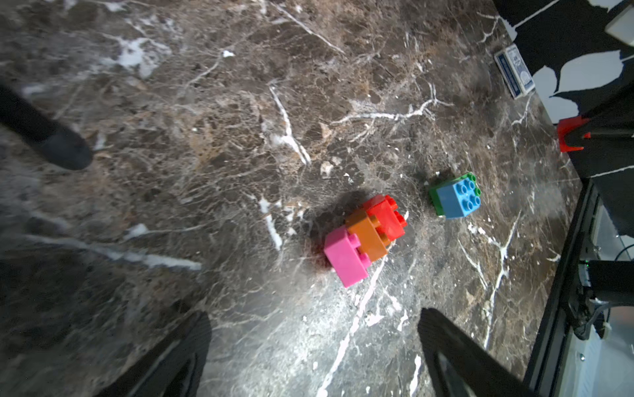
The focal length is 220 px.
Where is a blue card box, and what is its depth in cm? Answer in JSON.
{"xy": [515, 74], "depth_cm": 42.4}
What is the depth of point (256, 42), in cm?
19.9
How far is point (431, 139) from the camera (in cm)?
28.9
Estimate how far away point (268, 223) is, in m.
0.17
